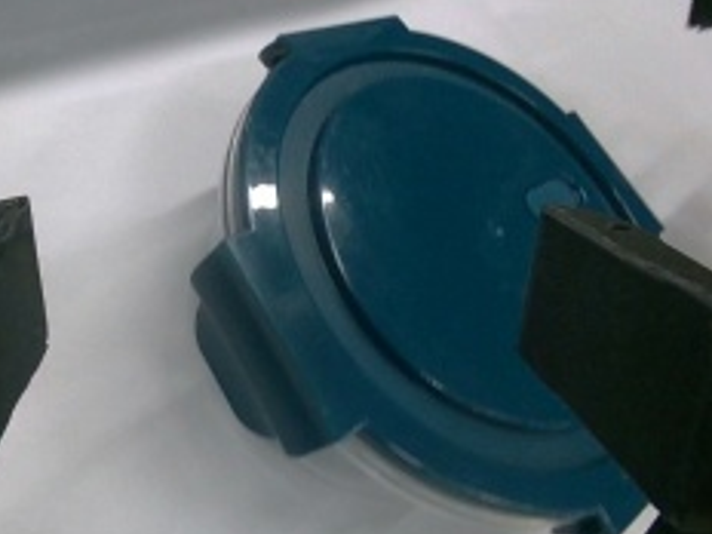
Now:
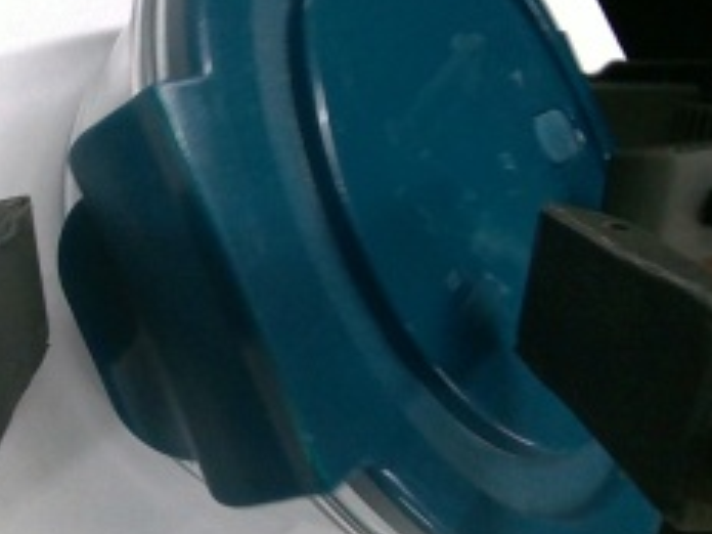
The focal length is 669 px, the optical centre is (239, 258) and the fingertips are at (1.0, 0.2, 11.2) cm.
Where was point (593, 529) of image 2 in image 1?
[581, 481]
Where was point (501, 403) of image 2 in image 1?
[490, 396]
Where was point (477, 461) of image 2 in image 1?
[467, 434]
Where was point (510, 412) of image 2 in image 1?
[502, 403]
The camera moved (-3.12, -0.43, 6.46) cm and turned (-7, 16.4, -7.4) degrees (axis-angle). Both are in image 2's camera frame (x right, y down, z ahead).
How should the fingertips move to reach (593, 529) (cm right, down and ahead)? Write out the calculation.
In image 1: (581, 481)
Lens distortion: small
With the camera's turn undone = (581, 481) rotated by (7, -16.4, 7.4) degrees = (337, 403)
Disparity in x = 337 - 593 = -256 px
Pixels from centre = 337 - 239 = 98 px
Depth = (focal length * move right - pixels from centre * move ahead) / disparity = (669 * (-3.12) - 98 * 6.46) / (-256) = (-2087.28 - 633.08) / (-256) = -2720.36 / (-256) = 10.6 cm
Right of the camera = (x - centre x) * depth / focal length = (593 - 239) * 10.6 / 669 = 5.6 cm
Down from the camera = (y - centre y) * depth / focal length = (529 - 258) * 10.6 / 669 = 4.3 cm
Offset = (right, down, depth) - fingertips = (5.6, 4.3, 10.6) - (1.0, 0.2, 11.2) = (4.6, 4.1, -0.6) cm
Would the fingertips close on that exact spot? no
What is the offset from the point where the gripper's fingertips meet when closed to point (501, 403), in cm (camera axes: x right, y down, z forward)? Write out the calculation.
In image 1: (490, 396)
Lens distortion: small
With the camera's turn undone = (490, 396) rotated by (7, -16.4, 7.4) degrees = (272, 324)
Disparity in x = 272 - 501 = -229 px
Pixels from centre = 272 - 239 = 33 px
Depth = (focal length * move right - pixels from centre * move ahead) / disparity = (669 * (-3.12) - 33 * 6.46) / (-229) = (-2087.28 - 213.18) / (-229) = -2300.46 / (-229) = 10.0 cm
Right of the camera = (x - centre x) * depth / focal length = (501 - 239) * 10.0 / 669 = 3.9 cm
Down from the camera = (y - centre y) * depth / focal length = (403 - 258) * 10.0 / 669 = 2.2 cm
Offset = (right, down, depth) - fingertips = (3.9, 2.2, 10.0) - (1.0, 0.2, 11.2) = (2.9, 2.0, -1.2) cm
Would the fingertips close on that exact spot? maybe
